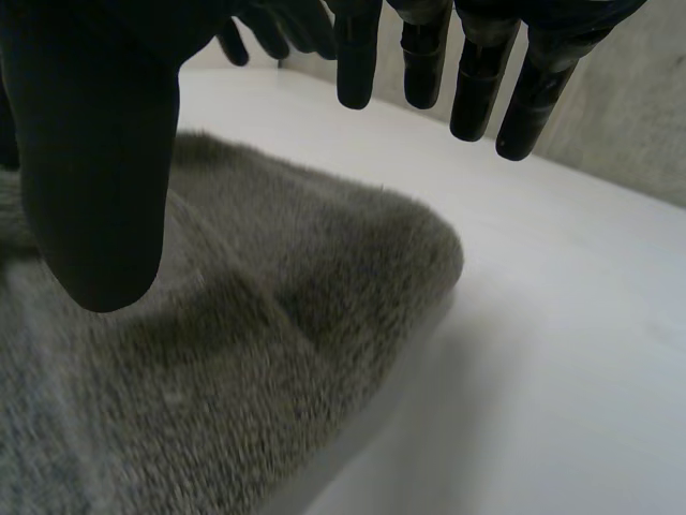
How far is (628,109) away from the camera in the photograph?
0.53 m

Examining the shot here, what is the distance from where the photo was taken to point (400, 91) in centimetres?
74.5

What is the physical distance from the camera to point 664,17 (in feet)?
1.62

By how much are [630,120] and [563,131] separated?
0.08m

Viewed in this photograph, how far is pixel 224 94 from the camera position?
2.109 feet

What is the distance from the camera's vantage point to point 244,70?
0.79 meters

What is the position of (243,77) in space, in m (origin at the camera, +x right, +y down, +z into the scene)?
(-0.171, -0.316, 0.755)

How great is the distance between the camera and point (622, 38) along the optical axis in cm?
52.2

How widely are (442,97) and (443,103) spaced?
1.1 centimetres

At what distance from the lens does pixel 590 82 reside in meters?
0.56

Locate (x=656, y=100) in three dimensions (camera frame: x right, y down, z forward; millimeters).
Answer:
(389, -188, 512)

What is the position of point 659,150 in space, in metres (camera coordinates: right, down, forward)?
(0.399, -0.128, 0.520)

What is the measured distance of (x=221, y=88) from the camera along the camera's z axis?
66.8 cm

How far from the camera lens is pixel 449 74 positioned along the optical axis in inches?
26.55
